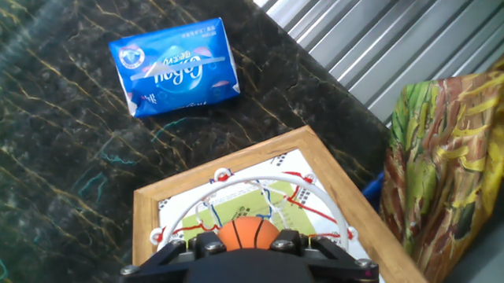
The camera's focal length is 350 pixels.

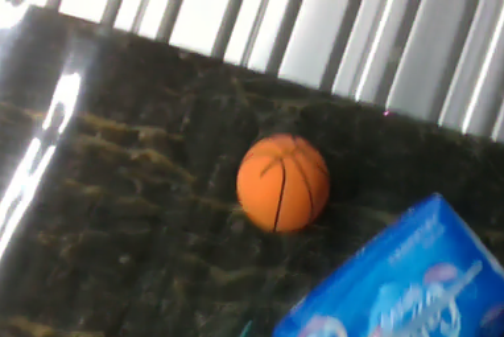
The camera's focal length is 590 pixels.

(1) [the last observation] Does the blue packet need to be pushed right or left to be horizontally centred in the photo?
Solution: left
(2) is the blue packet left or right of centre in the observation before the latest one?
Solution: left
